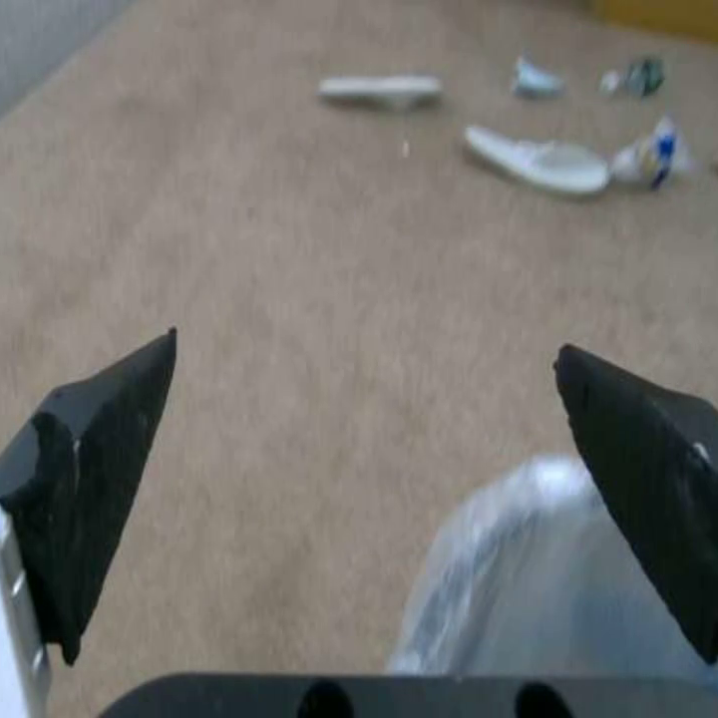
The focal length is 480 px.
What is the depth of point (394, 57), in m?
1.123
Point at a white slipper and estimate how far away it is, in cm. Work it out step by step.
Pixel: (560, 168)
Endpoints: (532, 185), (539, 144)
Span in the image = sqrt((539 - 532)**2 + (185 - 144)**2) = 42 px
Physical span ~ 6.9 cm
Distance = focal length * physical span / span in the image = 480 * 6.9 / 42 = 78.9 cm
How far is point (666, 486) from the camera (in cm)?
9.0
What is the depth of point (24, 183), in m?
0.731
